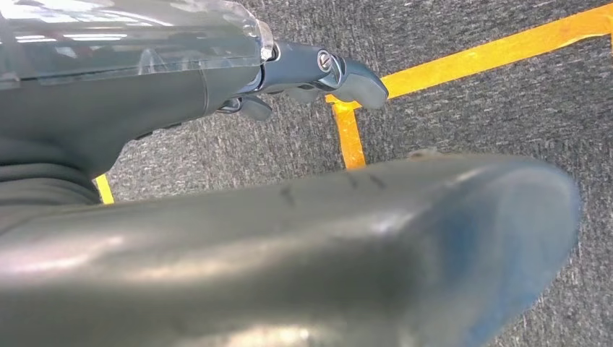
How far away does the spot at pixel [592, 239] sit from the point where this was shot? 20.1 in.
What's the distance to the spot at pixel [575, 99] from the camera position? Close to 18.8 in.
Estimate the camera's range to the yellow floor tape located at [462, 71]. Roughly 20.4 in.
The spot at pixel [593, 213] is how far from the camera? I'd estimate 19.8 in.
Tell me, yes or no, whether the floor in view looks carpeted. Yes, it looks carpeted.
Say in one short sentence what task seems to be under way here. No clear task is under way; the robot's limbs are just held above the floor, with no object being handled in view.
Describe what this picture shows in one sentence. Dark robot parts, including a large rounded one in front and a hand-like one with fingers behind it, extend over a speckled grey floor marked with yellow-orange strips.
